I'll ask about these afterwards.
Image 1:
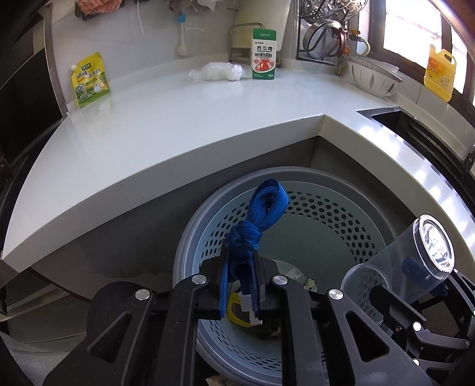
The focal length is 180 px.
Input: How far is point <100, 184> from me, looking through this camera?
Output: about 12.8 centimeters
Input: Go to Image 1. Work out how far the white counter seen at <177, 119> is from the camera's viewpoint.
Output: about 19.9 centimeters
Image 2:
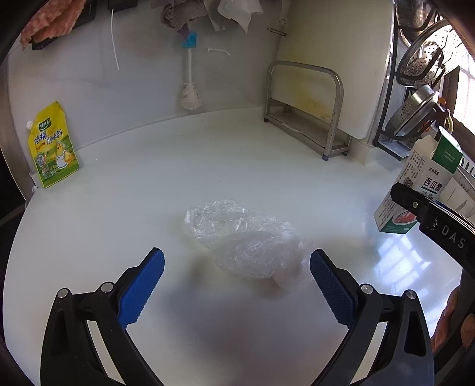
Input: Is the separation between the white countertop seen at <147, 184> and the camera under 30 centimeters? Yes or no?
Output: yes
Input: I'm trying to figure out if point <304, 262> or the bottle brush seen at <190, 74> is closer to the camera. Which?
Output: point <304, 262>
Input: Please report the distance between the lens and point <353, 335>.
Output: about 3.9 centimeters
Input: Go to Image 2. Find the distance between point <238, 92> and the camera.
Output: about 38.6 centimeters
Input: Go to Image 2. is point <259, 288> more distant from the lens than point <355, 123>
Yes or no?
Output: no
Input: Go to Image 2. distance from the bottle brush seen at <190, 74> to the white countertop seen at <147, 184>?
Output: about 24.9 centimeters
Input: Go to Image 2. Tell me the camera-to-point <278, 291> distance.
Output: about 14.4 centimeters
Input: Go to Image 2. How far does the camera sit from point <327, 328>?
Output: about 11.3 centimeters
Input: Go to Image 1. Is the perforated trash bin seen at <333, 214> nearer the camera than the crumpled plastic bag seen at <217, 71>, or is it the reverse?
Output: the perforated trash bin
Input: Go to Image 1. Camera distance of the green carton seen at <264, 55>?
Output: about 30.0 centimeters
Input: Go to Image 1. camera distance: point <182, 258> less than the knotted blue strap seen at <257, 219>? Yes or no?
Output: no
